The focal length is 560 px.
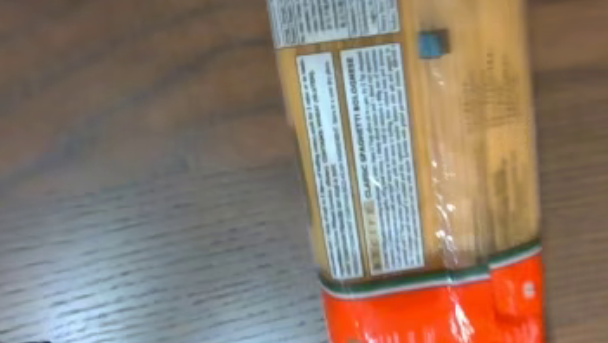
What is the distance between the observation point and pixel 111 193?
0.217m

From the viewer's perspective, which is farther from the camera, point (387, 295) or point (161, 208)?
point (161, 208)

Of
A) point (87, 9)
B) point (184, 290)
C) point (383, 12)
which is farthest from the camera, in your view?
point (184, 290)

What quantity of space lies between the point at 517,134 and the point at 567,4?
58 millimetres

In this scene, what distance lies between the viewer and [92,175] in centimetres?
21.6

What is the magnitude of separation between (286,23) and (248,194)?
0.071 meters

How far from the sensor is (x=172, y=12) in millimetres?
202

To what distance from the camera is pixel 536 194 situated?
0.196m

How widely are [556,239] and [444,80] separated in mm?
95

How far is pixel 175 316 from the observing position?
22.8cm

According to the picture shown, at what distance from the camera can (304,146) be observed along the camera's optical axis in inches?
7.18

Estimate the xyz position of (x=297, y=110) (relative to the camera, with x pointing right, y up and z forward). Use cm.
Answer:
(-0.2, 1.9, 18.0)

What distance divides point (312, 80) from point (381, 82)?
0.070 feet

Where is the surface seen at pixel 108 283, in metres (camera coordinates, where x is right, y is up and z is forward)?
(-0.074, -0.043, 0.225)

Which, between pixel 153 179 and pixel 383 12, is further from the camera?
pixel 153 179

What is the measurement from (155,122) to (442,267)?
11.5cm

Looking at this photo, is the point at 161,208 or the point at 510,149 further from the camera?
the point at 161,208

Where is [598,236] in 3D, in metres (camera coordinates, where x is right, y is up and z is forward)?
(0.122, -0.027, 0.220)

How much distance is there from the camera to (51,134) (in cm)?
21.2

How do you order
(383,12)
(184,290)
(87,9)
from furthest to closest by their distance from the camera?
1. (184,290)
2. (87,9)
3. (383,12)

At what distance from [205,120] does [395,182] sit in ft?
0.248

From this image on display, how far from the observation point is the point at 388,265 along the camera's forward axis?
0.186 metres

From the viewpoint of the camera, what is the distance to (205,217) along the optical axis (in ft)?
0.719
